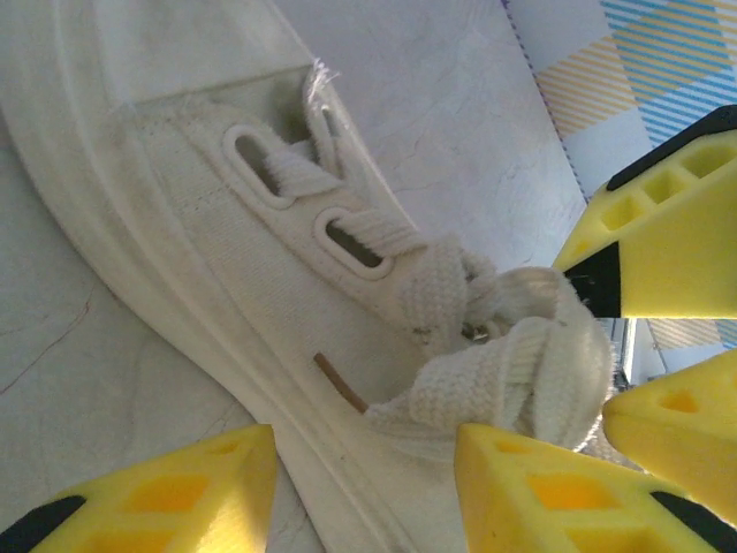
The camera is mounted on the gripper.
Query: left/right distance from the fingertips to the shoe located at 190,146
Measure in centimeters. Answer in JSON. Use signs: + is right.
Result: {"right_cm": -4.1}
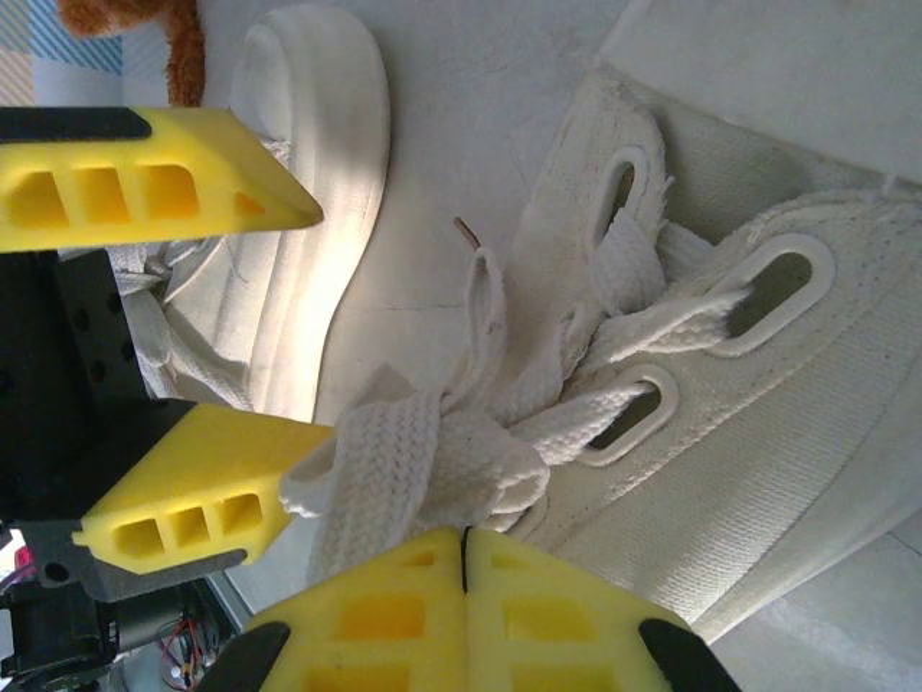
Query: left/right distance from the fingertips to the shoe located at 683,414
Measure in centimeters. Answer in JSON. Positive means right.
Result: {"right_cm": 3.9}
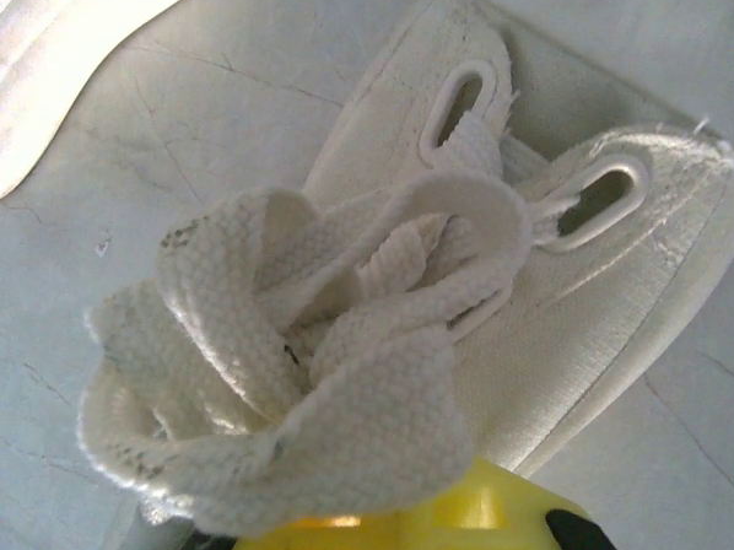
Query: left/right distance from the fingertips to the shoe located at 61,28
Measure in centimeters. Answer in JSON. Count right as positive.
Result: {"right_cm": -11.7}
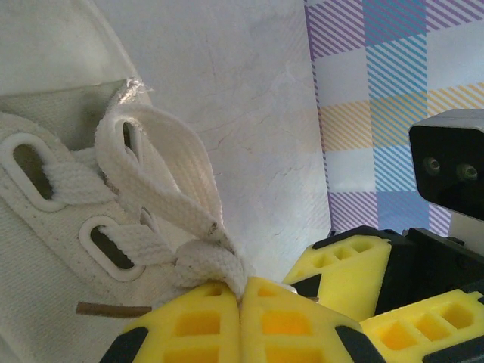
Query: left/right distance from the fingertips to the shoe located at 111,221
Measure in centimeters. Answer in JSON. Use signs: + is right.
Result: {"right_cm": -4.0}
